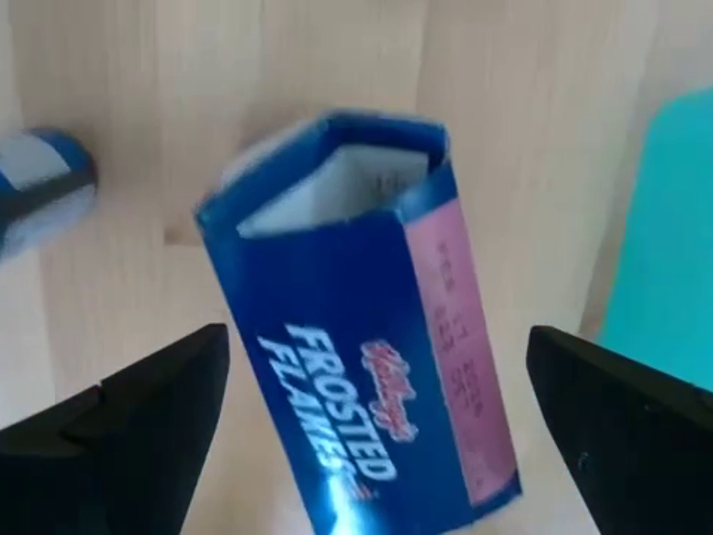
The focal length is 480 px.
Question: What distance is the point at (369,471) from the camera at?
Answer: 0.081 meters

Question: distance camera the point at (707,483)
Answer: 0.063 meters

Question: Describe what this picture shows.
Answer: A close view from above shows a small blue cereal box with an open top on a light wooden surface, with dark gripper fingers on both sides, a teal object at the right and a blue and white object at the left.

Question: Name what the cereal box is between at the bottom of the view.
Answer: Two dark gripper fingers

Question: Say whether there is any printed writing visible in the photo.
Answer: Yes, there is printed writing visible.

Question: Less than 0.3 meters between the lens and the green tray at (710,237)? (Y/N)
Answer: Y

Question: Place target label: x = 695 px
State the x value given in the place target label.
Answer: The place target label gives an x value of 695 px.

